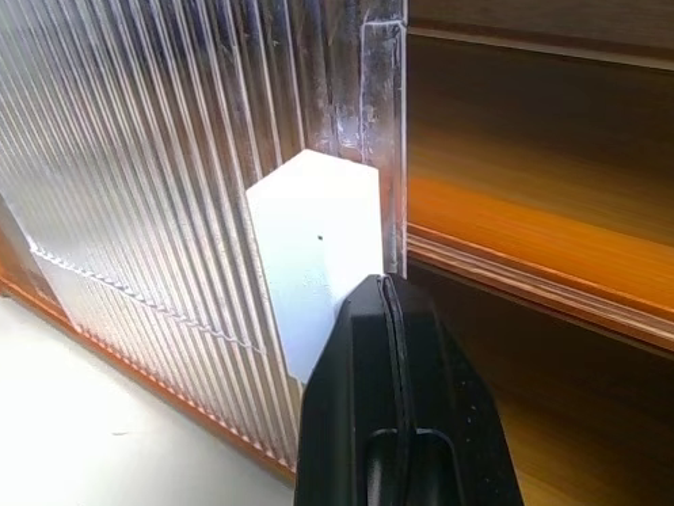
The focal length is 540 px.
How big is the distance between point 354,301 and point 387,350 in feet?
0.054

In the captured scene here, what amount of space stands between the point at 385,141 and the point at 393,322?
0.033 m

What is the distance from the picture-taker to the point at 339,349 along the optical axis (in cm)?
8.2

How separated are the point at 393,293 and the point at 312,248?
1.7cm

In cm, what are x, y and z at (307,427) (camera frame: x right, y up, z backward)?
(-0.4, -2.3, -7.1)

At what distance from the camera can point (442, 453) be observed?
6.8cm

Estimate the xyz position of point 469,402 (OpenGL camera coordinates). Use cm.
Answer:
(1.8, -2.1, -7.3)

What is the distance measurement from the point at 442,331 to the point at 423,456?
2.1 centimetres

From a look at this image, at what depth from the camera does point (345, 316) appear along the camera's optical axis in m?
0.091

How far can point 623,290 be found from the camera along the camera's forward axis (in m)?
0.253

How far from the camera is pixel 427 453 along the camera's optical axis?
0.070 meters

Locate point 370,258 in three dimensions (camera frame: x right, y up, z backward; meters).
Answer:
(0.007, -0.001, -0.106)

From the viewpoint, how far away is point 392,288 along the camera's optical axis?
99mm

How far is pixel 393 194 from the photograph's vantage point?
102mm

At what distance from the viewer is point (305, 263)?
101 mm

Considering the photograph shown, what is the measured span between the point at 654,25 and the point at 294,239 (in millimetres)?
105

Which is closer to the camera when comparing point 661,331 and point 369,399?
point 369,399

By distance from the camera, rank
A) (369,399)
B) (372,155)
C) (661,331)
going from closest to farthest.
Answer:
(369,399) < (372,155) < (661,331)

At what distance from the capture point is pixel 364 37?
0.302 ft

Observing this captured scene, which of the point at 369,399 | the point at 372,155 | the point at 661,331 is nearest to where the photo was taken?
the point at 369,399

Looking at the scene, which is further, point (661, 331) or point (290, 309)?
point (661, 331)

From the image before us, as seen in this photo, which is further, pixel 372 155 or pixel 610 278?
pixel 610 278

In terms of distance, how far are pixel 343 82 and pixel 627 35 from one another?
0.281 feet
